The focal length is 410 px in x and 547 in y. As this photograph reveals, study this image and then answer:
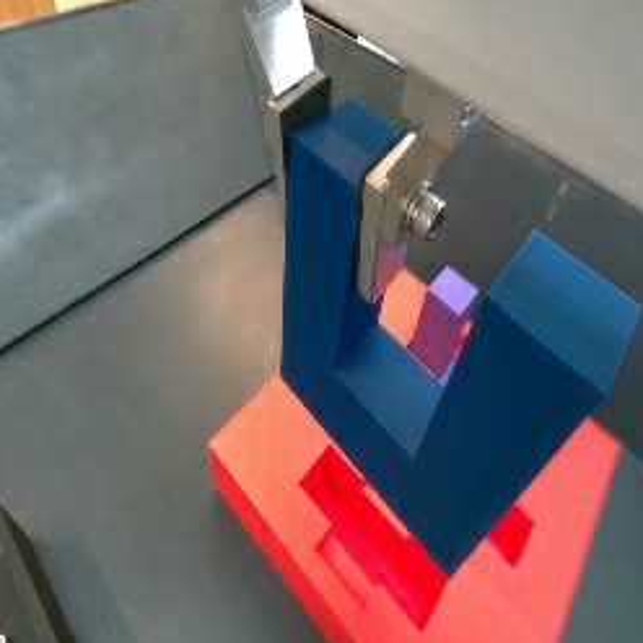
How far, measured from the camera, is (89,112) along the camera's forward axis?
1.418 feet

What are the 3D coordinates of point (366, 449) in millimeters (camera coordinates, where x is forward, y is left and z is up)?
(162, -18, -38)

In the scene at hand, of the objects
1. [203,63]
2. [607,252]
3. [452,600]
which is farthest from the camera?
[203,63]

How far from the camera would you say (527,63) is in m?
0.065

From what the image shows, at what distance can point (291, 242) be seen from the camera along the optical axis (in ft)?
0.481

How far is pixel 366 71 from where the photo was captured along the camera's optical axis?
1.528 ft

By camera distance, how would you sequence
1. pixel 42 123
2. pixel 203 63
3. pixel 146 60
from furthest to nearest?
pixel 203 63 → pixel 146 60 → pixel 42 123

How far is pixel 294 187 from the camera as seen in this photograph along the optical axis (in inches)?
5.31

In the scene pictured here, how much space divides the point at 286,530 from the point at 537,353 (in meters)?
0.211

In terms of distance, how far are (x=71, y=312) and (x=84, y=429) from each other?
0.112m

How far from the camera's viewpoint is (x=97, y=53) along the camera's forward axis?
0.442 metres

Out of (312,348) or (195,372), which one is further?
(195,372)

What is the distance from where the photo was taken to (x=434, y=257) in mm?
474

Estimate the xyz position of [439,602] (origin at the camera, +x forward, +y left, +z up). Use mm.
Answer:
(251, -74, -132)

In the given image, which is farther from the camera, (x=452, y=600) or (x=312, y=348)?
(x=452, y=600)

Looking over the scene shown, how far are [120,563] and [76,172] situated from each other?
0.303 m

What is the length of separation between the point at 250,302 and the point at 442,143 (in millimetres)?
355

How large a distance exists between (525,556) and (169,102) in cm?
49.9

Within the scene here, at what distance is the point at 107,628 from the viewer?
0.895 ft

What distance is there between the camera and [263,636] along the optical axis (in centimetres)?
28.0

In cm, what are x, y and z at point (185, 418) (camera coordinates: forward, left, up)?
(36.1, 12.2, -6.6)

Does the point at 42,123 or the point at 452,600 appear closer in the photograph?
the point at 452,600

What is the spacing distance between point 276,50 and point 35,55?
1.397 ft
